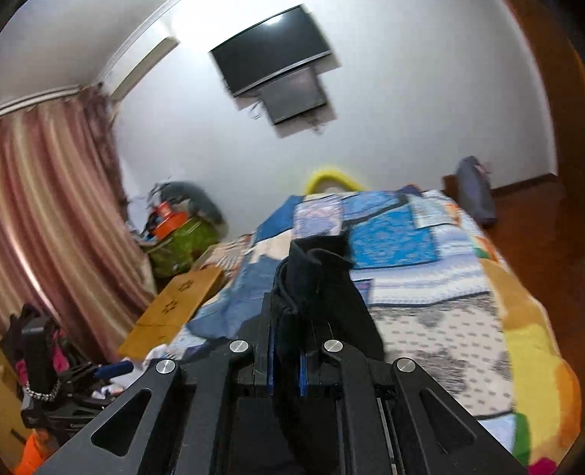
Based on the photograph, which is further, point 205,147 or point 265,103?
point 205,147

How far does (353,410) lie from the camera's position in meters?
0.05

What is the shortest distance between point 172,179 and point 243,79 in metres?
1.04

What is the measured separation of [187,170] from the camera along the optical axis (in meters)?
1.73

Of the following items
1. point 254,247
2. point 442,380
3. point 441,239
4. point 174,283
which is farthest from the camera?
point 174,283

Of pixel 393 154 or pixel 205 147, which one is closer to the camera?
pixel 393 154

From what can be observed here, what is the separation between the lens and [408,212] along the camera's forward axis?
0.59 m

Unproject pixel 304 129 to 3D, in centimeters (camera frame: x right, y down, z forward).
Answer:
(8.6, -71.6, 143.8)

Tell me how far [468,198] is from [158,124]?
233.9 cm

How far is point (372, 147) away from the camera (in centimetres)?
140.6

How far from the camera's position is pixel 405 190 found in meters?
0.80

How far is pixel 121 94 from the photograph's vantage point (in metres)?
1.44

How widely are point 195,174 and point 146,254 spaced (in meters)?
0.76

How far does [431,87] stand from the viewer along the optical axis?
43.05 inches

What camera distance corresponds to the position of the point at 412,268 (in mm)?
426

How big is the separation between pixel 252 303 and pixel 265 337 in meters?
0.53

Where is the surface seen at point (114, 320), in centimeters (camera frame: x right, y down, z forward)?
(-124.5, 57.8, 122.7)

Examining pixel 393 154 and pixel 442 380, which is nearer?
pixel 442 380

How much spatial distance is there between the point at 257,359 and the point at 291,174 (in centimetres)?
161.4

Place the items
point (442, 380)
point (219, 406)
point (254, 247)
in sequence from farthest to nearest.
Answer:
point (254, 247)
point (442, 380)
point (219, 406)

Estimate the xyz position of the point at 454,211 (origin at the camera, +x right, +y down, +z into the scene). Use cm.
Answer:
(47.1, -7.7, 56.1)

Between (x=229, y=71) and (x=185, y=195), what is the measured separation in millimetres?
985

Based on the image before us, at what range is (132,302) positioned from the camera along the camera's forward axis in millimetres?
1421
